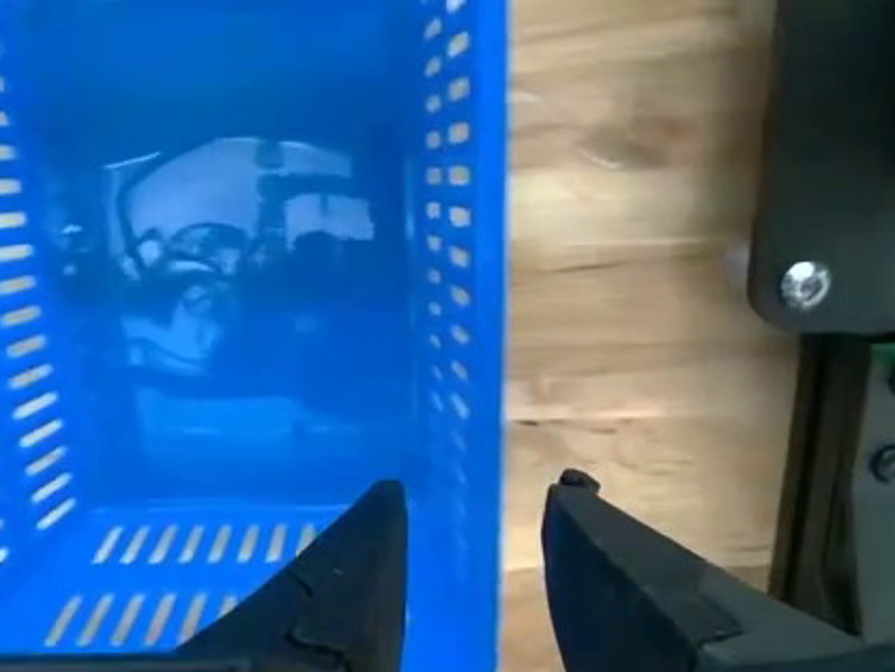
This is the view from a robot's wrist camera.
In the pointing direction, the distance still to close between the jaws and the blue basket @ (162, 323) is 2.7 inches.
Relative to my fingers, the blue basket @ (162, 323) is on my left.
